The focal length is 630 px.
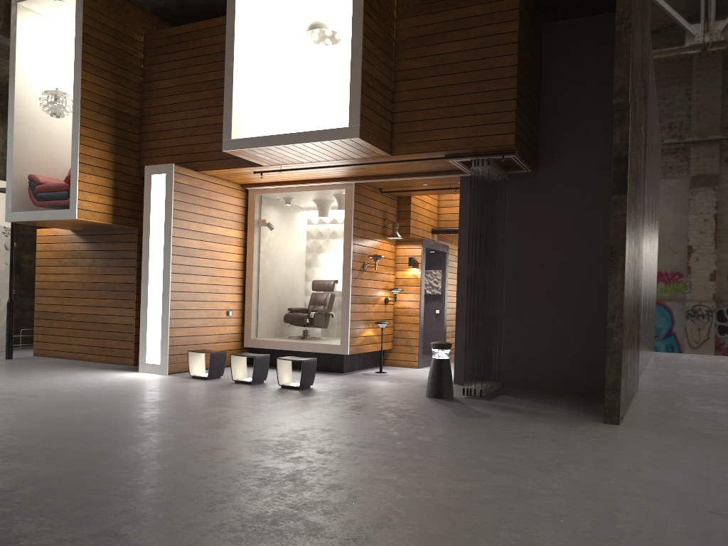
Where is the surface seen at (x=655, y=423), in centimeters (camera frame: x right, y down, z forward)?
(303, 123, 653)

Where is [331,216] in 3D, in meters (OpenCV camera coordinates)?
(-0.61, -1.66, 11.89)

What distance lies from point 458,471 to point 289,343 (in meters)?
6.23

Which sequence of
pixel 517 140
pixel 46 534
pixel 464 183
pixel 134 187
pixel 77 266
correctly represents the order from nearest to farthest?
pixel 46 534
pixel 517 140
pixel 464 183
pixel 134 187
pixel 77 266

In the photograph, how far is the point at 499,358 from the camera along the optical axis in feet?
28.1

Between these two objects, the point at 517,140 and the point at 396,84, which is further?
the point at 396,84

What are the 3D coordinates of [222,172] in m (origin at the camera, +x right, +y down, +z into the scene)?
(-2.16, -2.02, 9.61)

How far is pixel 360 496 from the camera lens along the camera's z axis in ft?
12.4

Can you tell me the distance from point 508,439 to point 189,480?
111 inches

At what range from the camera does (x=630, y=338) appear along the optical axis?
7.37m

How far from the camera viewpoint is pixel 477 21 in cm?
766

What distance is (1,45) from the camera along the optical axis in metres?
10.1

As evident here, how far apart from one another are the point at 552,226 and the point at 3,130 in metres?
10.8

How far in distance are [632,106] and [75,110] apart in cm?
746

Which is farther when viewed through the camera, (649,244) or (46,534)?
(649,244)

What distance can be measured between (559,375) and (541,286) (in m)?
1.23

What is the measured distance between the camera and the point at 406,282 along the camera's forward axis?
11273 millimetres

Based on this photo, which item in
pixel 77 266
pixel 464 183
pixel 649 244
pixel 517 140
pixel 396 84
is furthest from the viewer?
pixel 649 244

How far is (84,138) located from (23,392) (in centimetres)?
396

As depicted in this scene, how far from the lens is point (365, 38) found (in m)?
7.40

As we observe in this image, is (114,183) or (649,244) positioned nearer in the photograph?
(114,183)

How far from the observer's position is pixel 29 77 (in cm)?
994

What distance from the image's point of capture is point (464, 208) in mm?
9170
